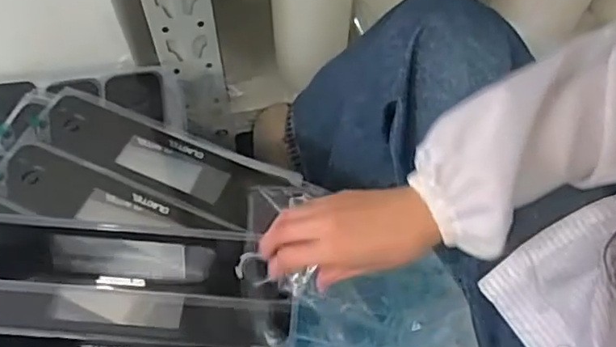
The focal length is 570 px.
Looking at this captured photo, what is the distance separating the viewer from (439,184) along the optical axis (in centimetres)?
41.1

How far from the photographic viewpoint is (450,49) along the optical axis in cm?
49.5

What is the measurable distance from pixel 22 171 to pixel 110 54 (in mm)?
187

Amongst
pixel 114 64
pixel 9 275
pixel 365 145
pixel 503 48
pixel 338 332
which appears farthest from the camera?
pixel 338 332

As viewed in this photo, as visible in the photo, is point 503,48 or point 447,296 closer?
point 503,48

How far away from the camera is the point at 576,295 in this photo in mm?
416

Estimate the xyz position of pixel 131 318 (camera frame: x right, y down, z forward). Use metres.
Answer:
(-0.159, 0.130, 0.511)

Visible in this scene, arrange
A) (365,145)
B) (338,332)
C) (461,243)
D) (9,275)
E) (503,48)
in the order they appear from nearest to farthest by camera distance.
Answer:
(461,243) < (503,48) < (9,275) < (365,145) < (338,332)

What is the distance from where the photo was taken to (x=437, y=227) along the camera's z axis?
0.42 meters

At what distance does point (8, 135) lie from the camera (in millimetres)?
617

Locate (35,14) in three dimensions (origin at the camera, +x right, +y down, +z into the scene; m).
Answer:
(-0.305, -0.177, 0.637)

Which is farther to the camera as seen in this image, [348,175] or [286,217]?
[348,175]

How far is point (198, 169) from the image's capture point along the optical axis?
23.72 inches

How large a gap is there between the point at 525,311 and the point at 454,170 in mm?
130

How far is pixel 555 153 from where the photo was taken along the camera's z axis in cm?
40.8

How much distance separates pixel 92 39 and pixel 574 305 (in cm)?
58.5

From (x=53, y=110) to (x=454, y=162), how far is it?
0.45m

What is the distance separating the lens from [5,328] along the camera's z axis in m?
0.50

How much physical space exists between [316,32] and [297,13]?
4.0 centimetres

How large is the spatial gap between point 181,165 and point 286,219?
0.647ft

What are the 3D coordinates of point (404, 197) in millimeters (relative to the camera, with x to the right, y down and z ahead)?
(74, 19, 436)

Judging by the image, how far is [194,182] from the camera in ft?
1.96
